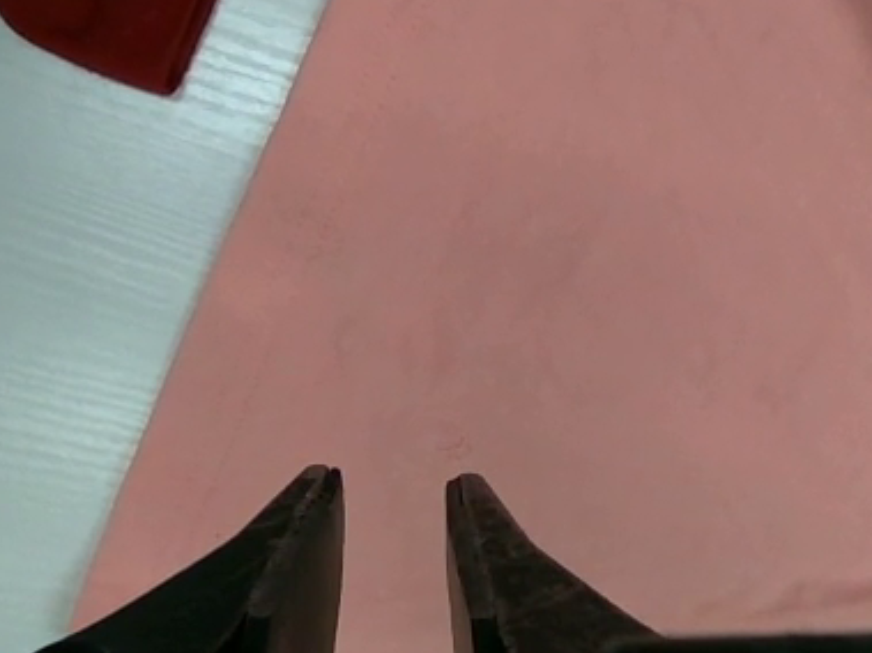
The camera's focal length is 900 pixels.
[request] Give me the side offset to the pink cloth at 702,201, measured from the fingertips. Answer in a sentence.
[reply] The side offset from the fingertips to the pink cloth works out to 82mm to the right.
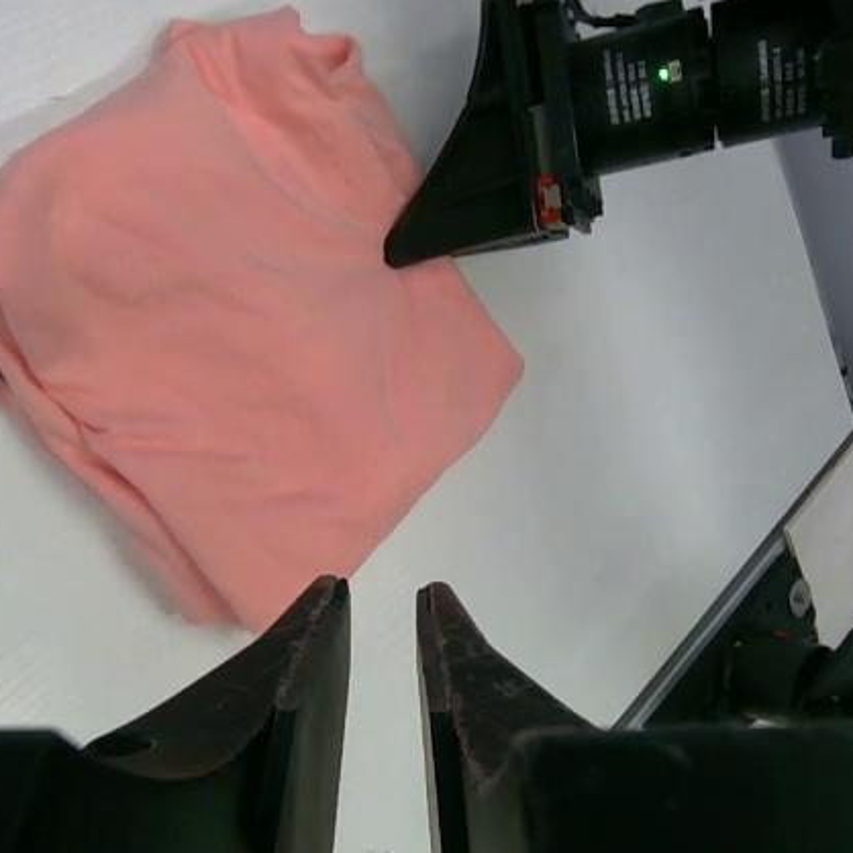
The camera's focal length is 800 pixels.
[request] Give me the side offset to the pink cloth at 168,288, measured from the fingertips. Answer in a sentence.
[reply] The side offset from the fingertips to the pink cloth works out to 90mm to the left.
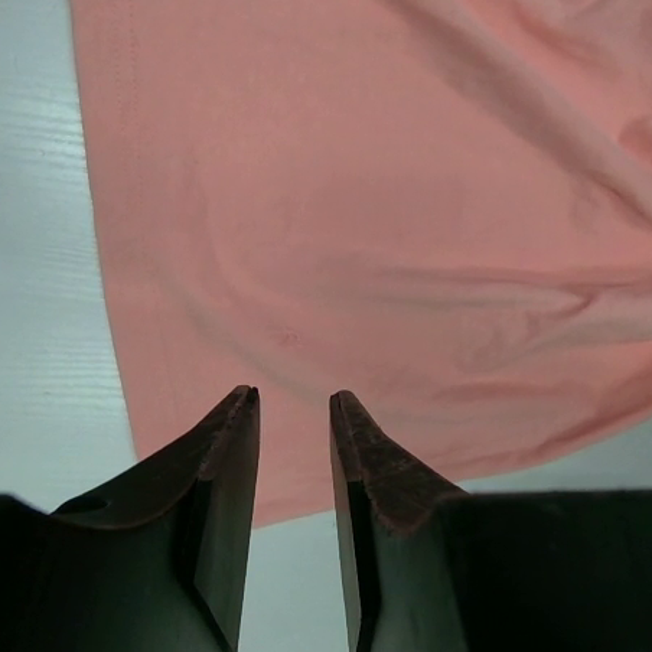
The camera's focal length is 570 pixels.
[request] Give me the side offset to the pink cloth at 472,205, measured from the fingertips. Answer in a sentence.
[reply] The side offset from the fingertips to the pink cloth at 472,205 works out to 77mm to the right.
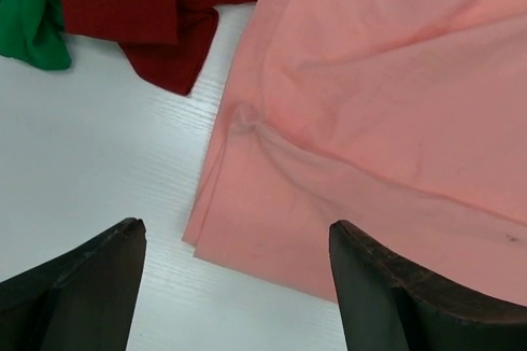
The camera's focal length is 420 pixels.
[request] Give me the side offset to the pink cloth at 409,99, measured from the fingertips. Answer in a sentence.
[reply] The side offset from the fingertips to the pink cloth works out to 123mm to the right.
